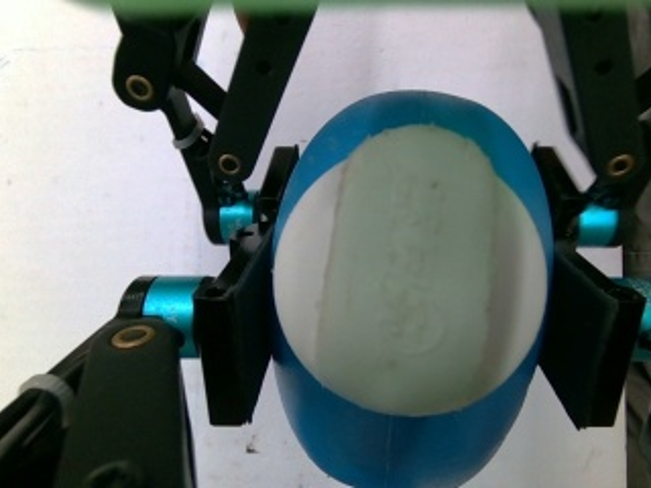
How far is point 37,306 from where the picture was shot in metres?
0.344

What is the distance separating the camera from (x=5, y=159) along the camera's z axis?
0.356 meters

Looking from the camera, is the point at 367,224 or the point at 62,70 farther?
the point at 62,70

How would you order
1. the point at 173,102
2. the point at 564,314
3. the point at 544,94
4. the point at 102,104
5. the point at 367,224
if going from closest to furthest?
the point at 367,224, the point at 564,314, the point at 173,102, the point at 544,94, the point at 102,104

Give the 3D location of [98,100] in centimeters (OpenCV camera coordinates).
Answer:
(-17.2, -11.0, 34.9)

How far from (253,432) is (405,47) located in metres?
0.299

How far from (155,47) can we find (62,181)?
0.290 m

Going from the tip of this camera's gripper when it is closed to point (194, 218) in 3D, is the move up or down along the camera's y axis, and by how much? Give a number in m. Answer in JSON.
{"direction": "up", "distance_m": 0.026}

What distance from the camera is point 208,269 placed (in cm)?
32.9

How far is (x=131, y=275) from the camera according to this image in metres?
0.336

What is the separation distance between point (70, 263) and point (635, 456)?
0.443 m

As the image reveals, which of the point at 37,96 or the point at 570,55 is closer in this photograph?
the point at 570,55

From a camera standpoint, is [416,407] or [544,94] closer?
[416,407]

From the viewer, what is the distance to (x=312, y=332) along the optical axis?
0.207ft

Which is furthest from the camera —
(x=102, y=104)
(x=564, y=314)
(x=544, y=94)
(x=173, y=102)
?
(x=102, y=104)

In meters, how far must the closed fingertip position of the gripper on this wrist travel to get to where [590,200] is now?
0.056

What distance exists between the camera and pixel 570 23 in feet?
0.277

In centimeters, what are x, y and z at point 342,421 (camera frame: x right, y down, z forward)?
(0.3, 3.2, 7.9)

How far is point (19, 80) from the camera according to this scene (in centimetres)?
35.9

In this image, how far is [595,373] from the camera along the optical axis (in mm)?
72

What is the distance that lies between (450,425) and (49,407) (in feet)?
0.206

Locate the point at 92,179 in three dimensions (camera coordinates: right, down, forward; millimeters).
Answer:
(-174, -48, 345)

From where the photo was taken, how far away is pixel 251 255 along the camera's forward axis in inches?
3.54

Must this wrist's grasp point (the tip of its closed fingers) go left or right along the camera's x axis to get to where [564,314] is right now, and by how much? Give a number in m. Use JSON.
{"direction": "right", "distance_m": 0.027}

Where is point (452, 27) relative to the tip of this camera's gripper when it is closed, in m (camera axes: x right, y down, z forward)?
(0.076, -0.167, 0.205)

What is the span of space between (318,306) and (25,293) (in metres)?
0.362

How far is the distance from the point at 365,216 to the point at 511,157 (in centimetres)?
3.2
